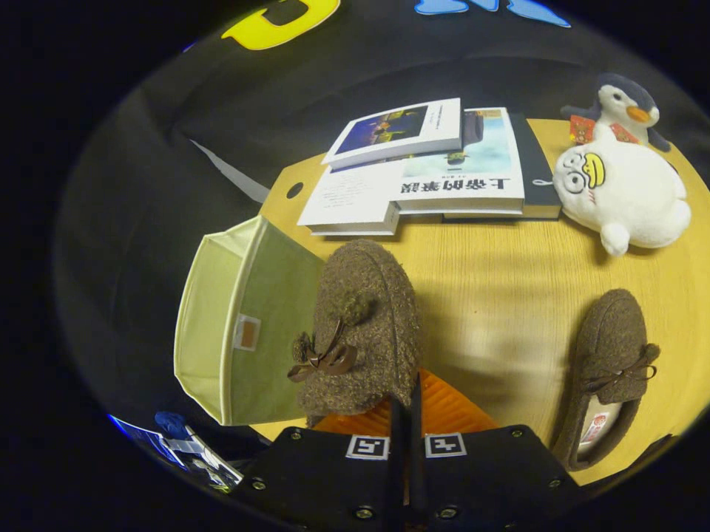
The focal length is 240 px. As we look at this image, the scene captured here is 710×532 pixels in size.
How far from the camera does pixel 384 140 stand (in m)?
0.336

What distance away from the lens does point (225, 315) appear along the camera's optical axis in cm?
38.9

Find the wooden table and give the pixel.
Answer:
(503, 295)

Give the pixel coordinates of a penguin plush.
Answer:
(626, 104)

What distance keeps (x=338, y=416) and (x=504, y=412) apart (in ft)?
0.740

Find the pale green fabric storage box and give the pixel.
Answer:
(222, 325)

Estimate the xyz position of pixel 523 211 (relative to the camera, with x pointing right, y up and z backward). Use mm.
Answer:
(203, 81, -240)

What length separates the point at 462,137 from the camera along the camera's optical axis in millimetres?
290

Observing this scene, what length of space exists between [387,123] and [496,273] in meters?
0.347

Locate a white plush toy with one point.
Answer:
(621, 192)

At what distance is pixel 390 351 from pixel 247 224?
25.6cm

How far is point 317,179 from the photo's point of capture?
57.6 cm

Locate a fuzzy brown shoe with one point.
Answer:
[363,325]

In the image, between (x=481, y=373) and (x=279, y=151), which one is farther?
(x=279, y=151)

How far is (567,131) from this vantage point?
0.260 m

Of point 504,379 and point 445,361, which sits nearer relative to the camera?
point 504,379

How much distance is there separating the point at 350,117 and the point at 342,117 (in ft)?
0.083

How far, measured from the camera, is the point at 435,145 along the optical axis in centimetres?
28.7

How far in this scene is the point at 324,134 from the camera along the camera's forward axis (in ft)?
1.968

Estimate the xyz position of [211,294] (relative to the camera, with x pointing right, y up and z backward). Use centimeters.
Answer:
(-25.4, -5.1, -36.9)

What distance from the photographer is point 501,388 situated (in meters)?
0.201
